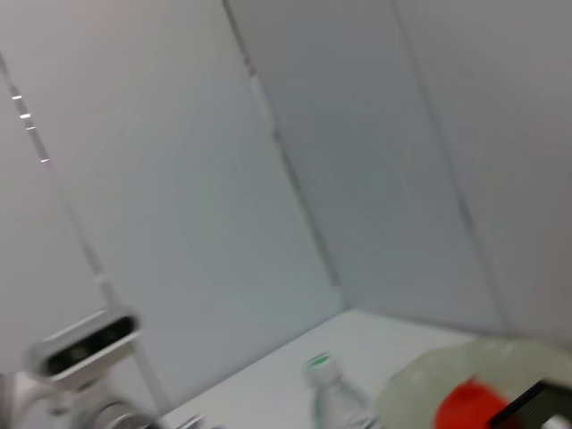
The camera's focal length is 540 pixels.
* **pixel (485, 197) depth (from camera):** 68 centimeters
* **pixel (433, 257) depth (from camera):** 81 centimeters
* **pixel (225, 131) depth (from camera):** 100 centimeters
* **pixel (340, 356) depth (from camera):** 90 centimeters
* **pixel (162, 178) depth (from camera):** 95 centimeters
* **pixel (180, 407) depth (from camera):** 93 centimeters
